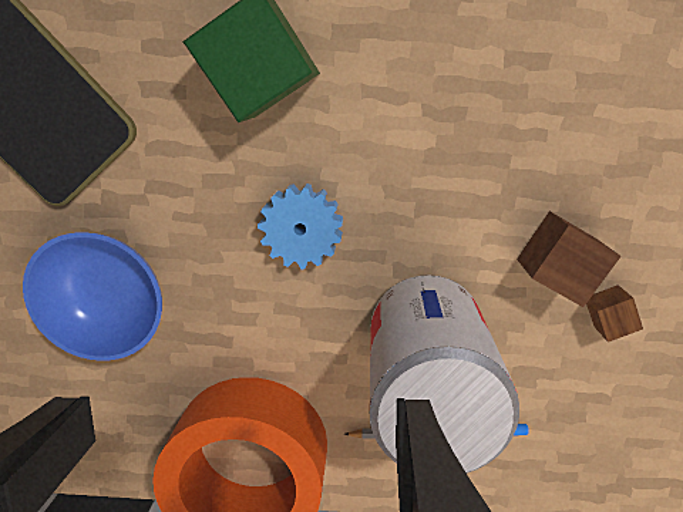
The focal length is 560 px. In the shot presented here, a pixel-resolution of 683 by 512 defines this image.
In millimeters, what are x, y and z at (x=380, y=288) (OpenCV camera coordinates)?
(26, 21, 367)

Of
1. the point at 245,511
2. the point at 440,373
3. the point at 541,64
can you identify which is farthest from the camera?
the point at 245,511

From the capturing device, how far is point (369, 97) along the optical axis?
1.084 feet

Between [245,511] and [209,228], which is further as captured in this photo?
[245,511]

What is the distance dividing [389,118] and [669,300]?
22.2 centimetres

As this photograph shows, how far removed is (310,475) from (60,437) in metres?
0.241

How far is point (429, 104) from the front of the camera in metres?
0.329

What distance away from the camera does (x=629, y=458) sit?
1.299 ft

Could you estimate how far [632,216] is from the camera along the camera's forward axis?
13.48 inches

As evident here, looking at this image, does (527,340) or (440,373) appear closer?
(440,373)

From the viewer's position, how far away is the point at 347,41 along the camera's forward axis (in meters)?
0.322

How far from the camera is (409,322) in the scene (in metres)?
0.297

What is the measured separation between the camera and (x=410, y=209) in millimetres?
349

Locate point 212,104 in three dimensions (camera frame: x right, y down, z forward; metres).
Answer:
(-0.077, -0.091, 0.337)

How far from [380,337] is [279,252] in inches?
3.35

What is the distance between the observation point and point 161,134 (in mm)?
344

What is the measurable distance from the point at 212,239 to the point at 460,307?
163 millimetres
